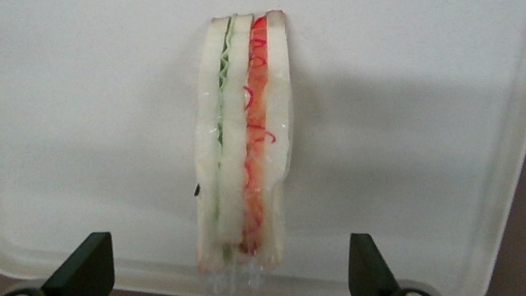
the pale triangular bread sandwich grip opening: 0.048 m
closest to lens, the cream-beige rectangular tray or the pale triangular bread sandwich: the pale triangular bread sandwich
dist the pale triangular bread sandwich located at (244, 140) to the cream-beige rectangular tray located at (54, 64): 0.154 m
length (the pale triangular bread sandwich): 0.141 m
